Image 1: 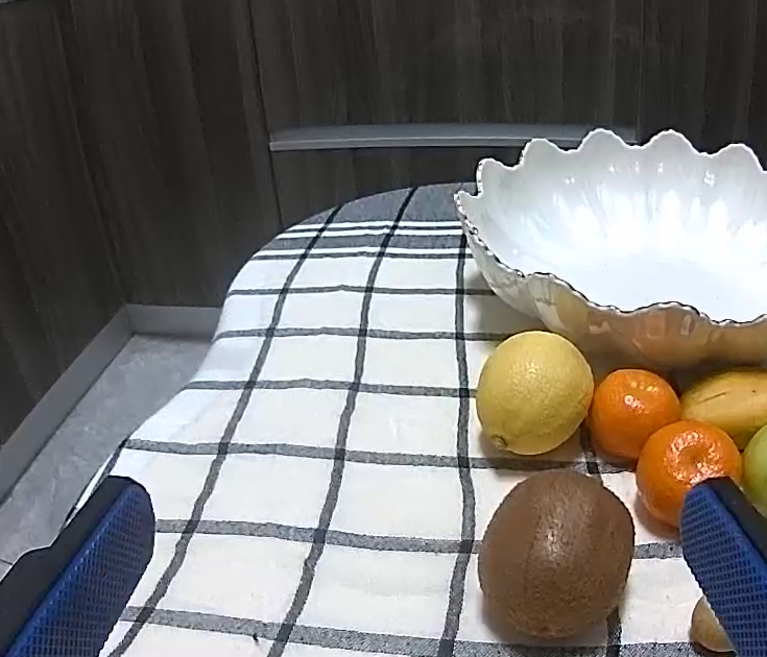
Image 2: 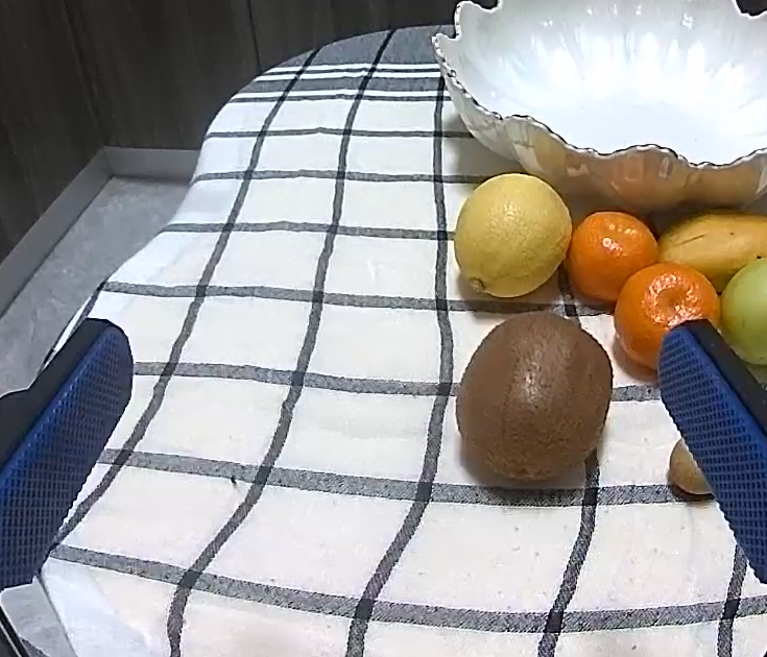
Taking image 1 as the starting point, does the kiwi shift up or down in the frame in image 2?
up
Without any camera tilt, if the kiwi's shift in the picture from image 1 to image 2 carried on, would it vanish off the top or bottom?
top
